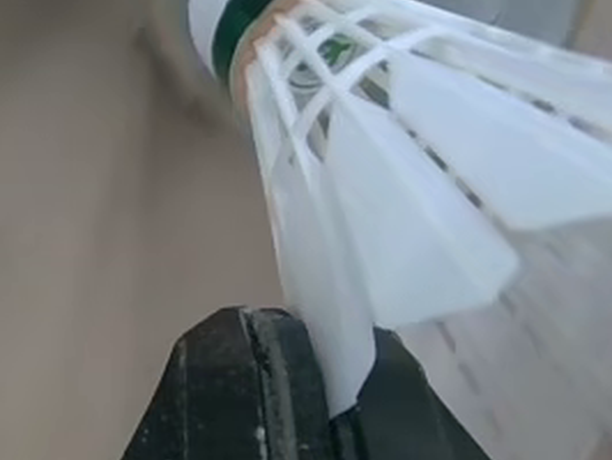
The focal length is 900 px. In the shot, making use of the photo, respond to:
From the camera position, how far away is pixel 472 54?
0.108 meters

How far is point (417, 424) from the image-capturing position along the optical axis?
0.069 m

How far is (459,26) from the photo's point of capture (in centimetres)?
11.1

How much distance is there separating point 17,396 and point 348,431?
0.165 metres

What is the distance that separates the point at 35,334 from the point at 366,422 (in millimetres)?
169

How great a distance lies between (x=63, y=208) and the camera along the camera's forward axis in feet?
0.775

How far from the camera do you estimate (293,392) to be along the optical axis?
71 millimetres

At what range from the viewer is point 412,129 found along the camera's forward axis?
99 mm

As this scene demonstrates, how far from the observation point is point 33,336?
8.69 inches

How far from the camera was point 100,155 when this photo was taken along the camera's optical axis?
0.247 meters

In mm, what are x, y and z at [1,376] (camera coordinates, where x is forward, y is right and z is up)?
(213, -75, -36)

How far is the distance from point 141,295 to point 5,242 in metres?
0.039

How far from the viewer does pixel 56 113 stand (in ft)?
0.800

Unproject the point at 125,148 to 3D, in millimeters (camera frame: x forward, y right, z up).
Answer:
(252, -52, 23)

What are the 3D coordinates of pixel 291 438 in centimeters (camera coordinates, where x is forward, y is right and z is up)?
(6.7, -0.1, -1.6)
